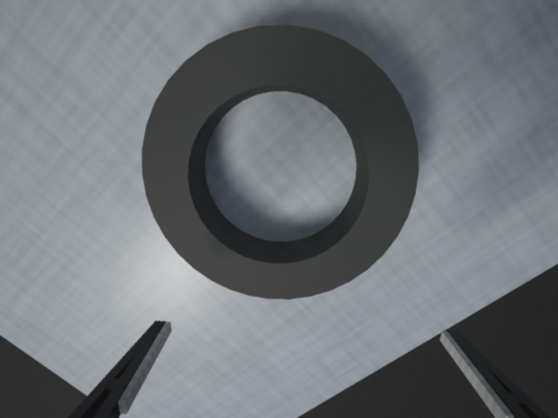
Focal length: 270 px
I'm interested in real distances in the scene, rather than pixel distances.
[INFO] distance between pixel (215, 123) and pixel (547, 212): 17.0 cm
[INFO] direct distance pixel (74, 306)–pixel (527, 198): 26.2 cm
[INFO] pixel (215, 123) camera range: 12.6 cm
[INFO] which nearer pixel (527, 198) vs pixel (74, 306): Pixel (527, 198)
